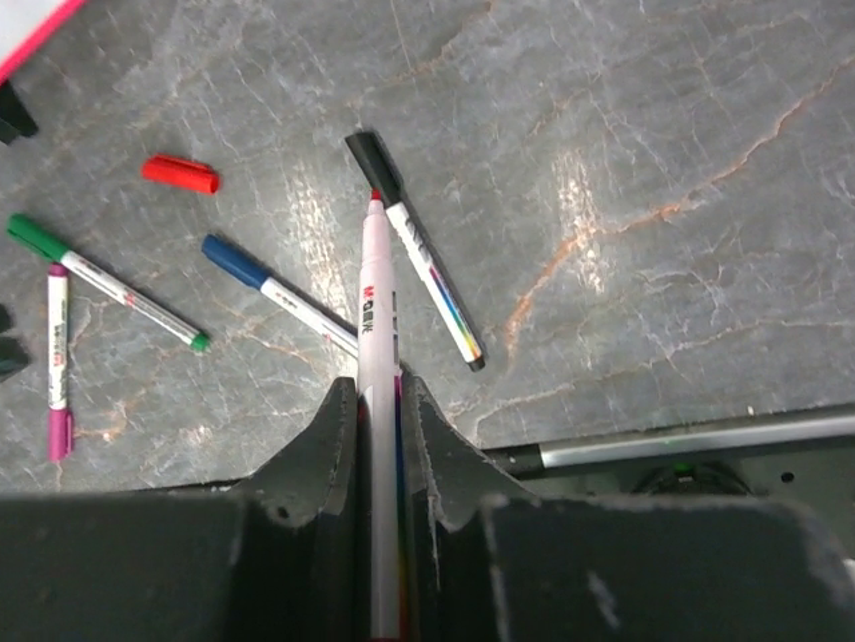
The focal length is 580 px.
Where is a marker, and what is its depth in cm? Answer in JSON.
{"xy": [23, 228], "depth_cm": 34.4}
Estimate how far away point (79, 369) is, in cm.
37.9
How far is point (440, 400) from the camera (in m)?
0.34
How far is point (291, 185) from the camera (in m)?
0.32
